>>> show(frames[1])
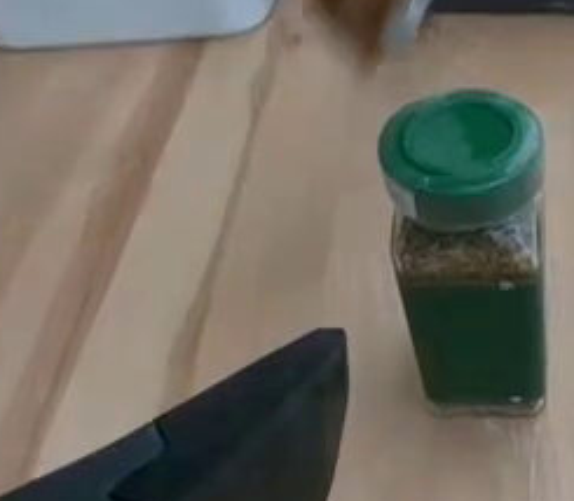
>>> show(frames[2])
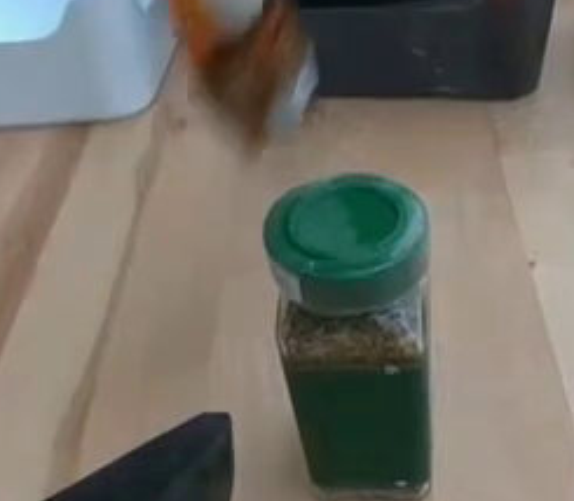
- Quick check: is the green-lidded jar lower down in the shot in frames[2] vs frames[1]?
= yes
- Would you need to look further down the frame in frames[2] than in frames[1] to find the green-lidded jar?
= yes
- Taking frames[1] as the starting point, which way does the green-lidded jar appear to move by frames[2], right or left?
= left
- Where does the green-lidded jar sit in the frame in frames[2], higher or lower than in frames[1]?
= lower
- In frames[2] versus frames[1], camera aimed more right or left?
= right
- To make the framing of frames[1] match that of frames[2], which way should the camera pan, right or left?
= right
